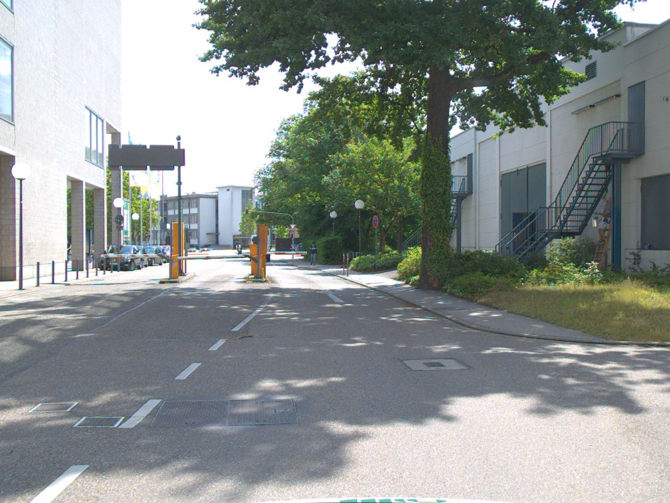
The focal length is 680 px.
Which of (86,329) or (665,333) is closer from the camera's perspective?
(665,333)

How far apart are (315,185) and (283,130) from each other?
19242 millimetres

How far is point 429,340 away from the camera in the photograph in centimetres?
1054

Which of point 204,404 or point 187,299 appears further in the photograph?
point 187,299

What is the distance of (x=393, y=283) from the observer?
77.2 feet

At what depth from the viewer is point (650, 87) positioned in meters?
21.5

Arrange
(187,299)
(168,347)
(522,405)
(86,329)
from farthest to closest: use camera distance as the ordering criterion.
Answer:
(187,299) → (86,329) → (168,347) → (522,405)

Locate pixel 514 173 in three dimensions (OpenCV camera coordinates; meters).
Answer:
(9.03, -3.72, 33.69)

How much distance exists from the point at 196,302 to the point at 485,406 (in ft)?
38.1

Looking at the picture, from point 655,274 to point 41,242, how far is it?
82.4 feet

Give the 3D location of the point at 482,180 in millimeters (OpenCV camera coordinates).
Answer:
(8445, -3900, 38410)

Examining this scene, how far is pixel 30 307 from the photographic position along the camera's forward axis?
1656cm

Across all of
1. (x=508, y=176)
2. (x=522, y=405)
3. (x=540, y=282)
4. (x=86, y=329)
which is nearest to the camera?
(x=522, y=405)

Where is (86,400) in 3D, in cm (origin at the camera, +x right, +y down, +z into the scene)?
(-240, 137, 663)

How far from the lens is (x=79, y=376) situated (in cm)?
789

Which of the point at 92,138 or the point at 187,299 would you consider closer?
the point at 187,299

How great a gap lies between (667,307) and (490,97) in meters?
13.0

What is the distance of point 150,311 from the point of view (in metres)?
14.7

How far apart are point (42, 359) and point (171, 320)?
426 centimetres

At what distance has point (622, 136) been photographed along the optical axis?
2339cm

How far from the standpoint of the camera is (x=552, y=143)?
29099 mm

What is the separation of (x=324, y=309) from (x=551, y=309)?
192 inches

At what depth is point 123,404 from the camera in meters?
6.51
